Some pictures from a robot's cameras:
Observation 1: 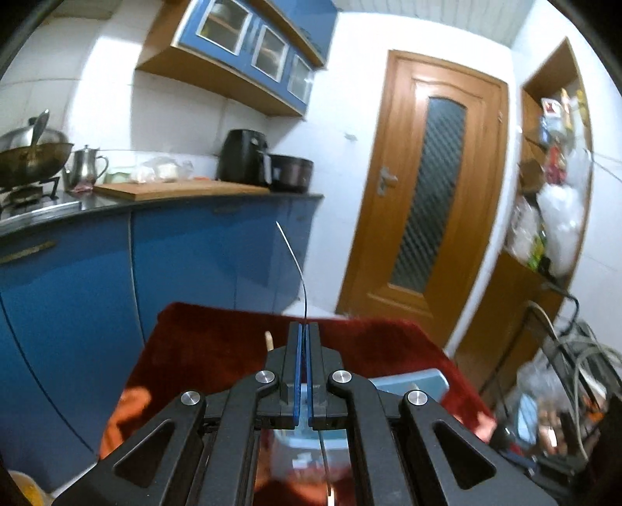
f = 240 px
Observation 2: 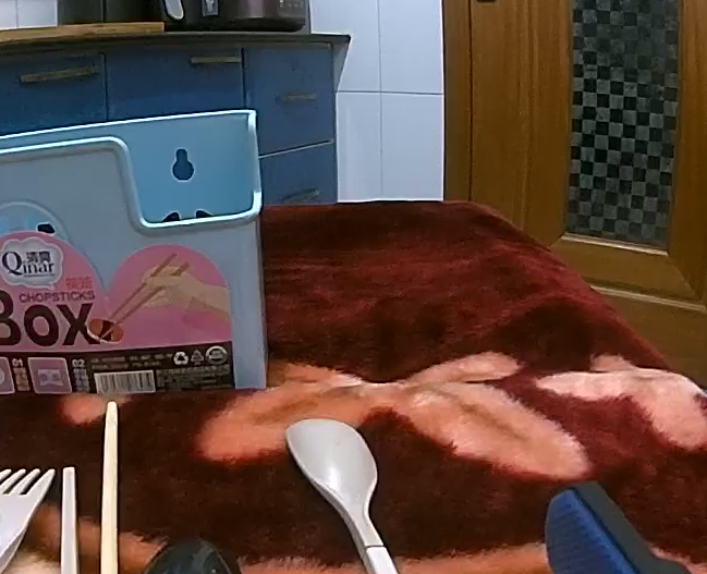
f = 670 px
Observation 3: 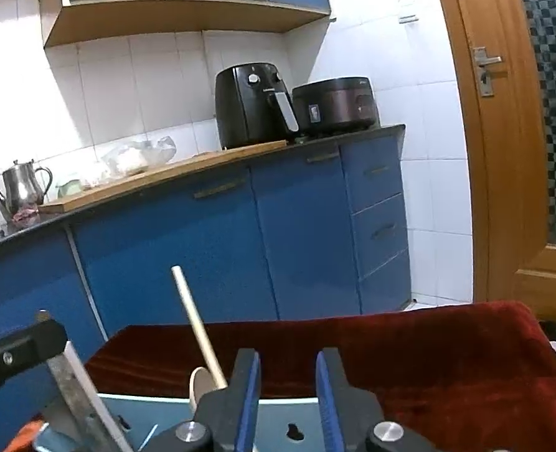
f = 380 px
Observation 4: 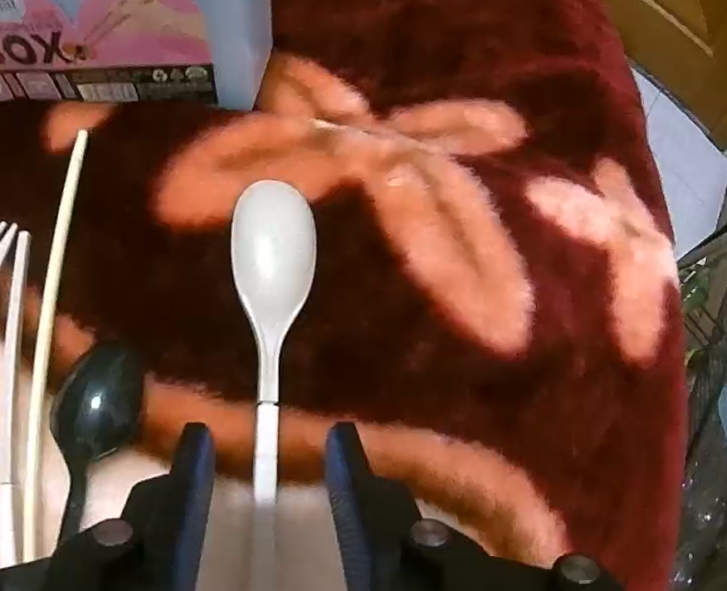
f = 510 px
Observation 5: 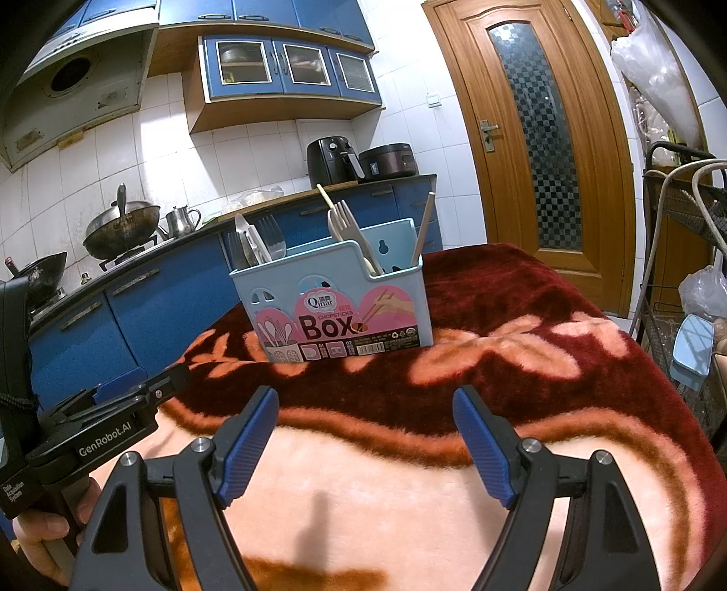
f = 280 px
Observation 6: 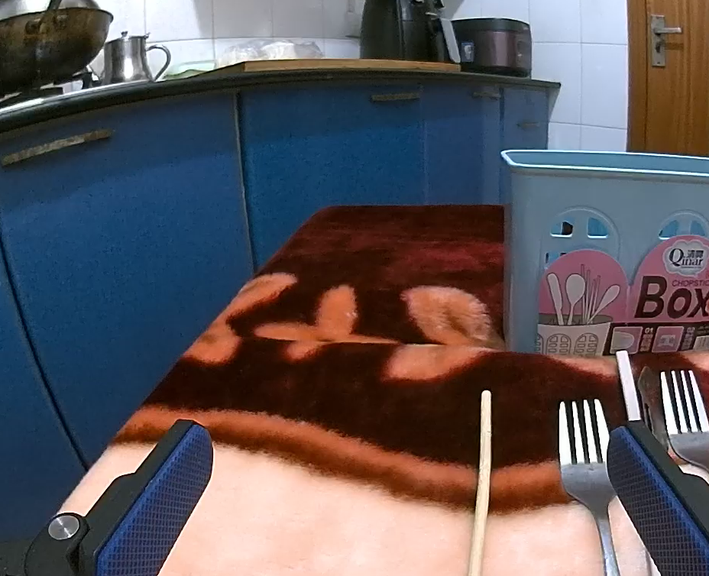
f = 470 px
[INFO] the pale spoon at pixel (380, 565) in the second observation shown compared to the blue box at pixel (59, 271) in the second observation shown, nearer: The pale spoon
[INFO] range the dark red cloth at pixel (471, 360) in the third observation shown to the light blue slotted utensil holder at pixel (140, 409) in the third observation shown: 0.3 meters
